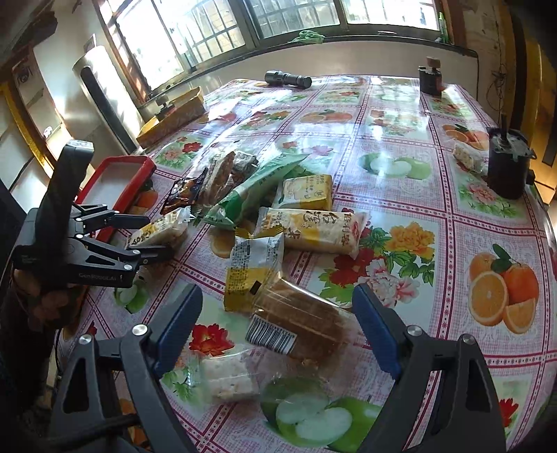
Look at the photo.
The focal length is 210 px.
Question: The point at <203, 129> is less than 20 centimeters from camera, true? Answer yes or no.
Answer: no

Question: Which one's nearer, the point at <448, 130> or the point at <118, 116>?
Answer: the point at <448, 130>

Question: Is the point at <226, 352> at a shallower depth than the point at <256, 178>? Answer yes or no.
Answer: yes

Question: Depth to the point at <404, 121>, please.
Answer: 25.8 centimeters

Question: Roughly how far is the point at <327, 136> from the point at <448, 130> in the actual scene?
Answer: 19.8 centimeters

